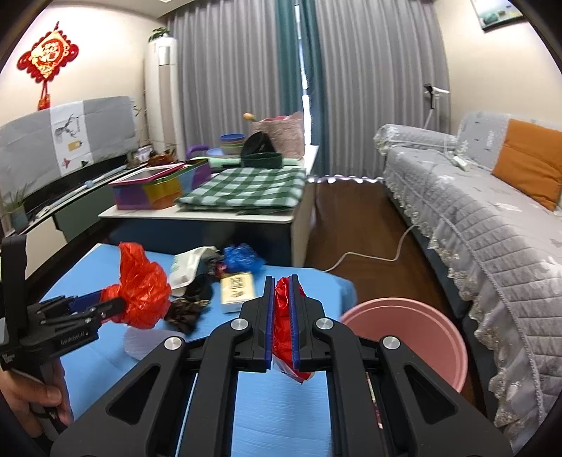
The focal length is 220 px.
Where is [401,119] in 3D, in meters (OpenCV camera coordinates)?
(1.199, -1.106, 1.698)

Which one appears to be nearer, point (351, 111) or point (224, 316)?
point (224, 316)

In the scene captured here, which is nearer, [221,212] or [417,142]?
[221,212]

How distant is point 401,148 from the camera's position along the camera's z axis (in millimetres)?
1299

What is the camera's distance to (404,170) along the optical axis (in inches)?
41.34

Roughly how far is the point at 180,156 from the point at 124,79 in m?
1.078

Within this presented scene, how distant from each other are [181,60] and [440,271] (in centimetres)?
285.0

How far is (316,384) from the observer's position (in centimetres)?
20.7

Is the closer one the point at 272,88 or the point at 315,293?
the point at 315,293

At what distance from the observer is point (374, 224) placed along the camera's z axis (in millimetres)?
1198

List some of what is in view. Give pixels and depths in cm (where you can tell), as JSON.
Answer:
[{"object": "yellow box", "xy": [237, 290], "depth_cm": 32.7}, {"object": "blue wrapper", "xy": [242, 258], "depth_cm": 36.5}, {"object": "small red wrapper", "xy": [283, 330]}, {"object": "pink bin", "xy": [415, 338], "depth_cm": 33.7}, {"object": "grey sofa", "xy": [492, 225]}, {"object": "cluttered low table", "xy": [211, 211], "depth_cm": 41.9}]

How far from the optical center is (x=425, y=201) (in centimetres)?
78.9

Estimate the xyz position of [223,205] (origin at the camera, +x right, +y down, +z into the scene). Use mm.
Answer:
(-110, -48, 406)

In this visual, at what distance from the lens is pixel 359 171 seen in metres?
2.061

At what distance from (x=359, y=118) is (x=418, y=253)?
1.501 meters

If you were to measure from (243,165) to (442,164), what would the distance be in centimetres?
97.4

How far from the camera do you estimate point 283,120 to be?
0.812 m

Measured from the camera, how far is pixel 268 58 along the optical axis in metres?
1.650
